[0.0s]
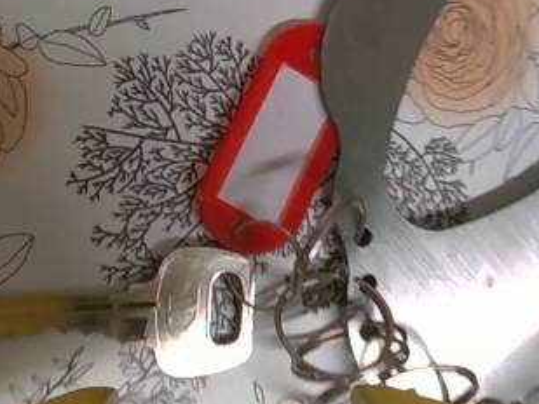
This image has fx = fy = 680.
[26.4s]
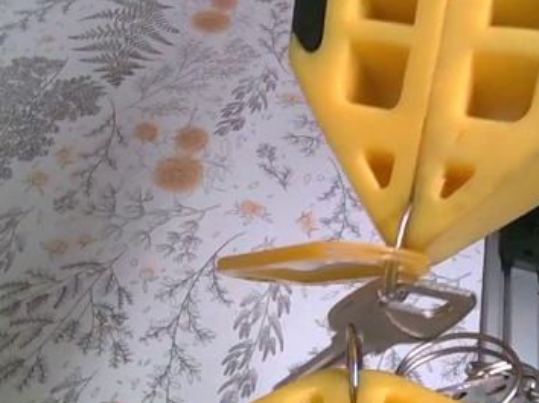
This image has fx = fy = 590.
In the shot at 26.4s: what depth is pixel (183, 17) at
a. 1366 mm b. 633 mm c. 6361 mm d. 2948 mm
b. 633 mm
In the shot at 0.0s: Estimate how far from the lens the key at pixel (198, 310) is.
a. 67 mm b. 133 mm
b. 133 mm
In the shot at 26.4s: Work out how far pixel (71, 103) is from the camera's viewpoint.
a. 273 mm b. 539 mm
b. 539 mm
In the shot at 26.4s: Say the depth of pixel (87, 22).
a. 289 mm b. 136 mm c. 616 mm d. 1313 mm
c. 616 mm
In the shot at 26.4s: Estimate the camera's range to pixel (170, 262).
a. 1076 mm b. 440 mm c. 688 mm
b. 440 mm
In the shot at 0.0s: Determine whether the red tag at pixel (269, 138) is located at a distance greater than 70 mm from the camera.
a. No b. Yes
b. Yes
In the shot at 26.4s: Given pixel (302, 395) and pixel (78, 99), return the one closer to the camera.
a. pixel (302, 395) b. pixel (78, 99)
a. pixel (302, 395)
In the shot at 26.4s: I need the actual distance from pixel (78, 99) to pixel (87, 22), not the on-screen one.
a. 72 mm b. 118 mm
b. 118 mm
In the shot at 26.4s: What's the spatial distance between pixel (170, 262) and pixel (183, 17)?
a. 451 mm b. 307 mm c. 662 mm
b. 307 mm
